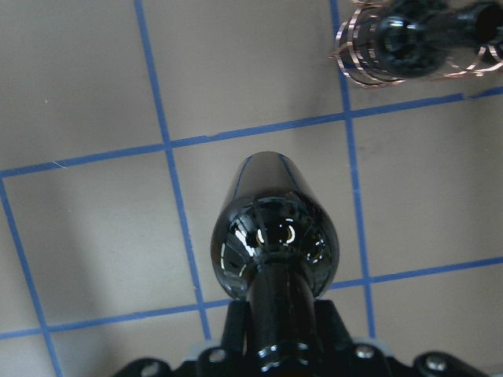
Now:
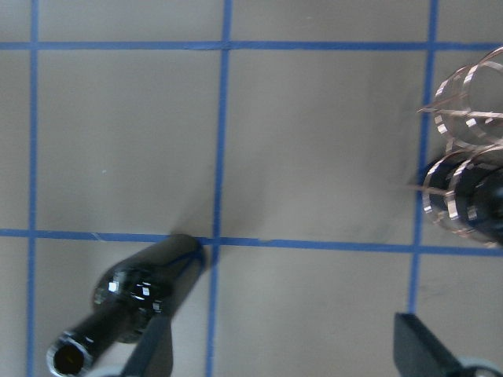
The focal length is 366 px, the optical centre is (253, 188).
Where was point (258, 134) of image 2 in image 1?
[183, 35]
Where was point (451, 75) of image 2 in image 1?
out of view
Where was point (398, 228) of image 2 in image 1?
[328, 98]
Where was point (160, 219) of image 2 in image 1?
[112, 136]
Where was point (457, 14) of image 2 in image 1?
out of view
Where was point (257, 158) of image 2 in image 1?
[187, 59]
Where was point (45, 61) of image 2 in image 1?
out of view
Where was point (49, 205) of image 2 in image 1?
[5, 145]
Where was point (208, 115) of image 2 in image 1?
[131, 25]
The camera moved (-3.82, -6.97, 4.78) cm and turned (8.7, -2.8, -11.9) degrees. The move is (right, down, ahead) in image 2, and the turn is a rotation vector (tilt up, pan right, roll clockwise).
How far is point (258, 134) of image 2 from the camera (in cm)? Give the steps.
Same point in image 1: (183, 35)
Lens distortion: small
Corrected for the turn = (183, 35) rotated by (-8.7, 2.8, 11.9) degrees = (230, 89)
Disparity in y = 89 − 134 = -45 px
Pixels from centre = 89 − 188 = -99 px
Depth = (focal length × move down − pixels from centre × move ahead) ÷ disparity = (366 × (-6.97) − (-99) × 4.78) ÷ (-45) = (-2551.02 − (-473.22)) ÷ (-45) = -2077.8 ÷ (-45) = 46.2 cm
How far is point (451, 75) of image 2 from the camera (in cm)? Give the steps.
Same point in image 1: out of view, so can't triangulate
Depth ≈ 44.4 cm
